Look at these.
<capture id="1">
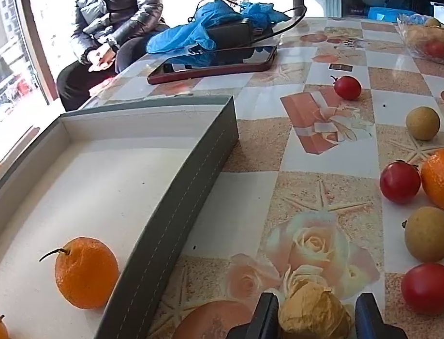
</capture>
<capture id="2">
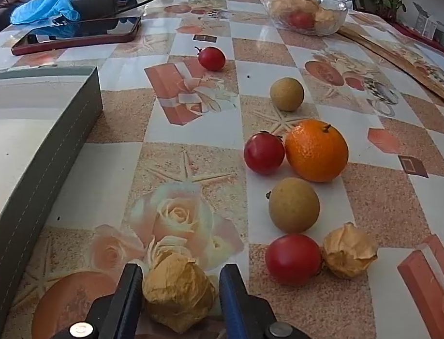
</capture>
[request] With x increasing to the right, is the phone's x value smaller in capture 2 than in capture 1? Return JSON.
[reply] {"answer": "yes"}
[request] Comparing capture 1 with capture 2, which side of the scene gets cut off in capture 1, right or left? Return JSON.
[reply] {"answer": "right"}
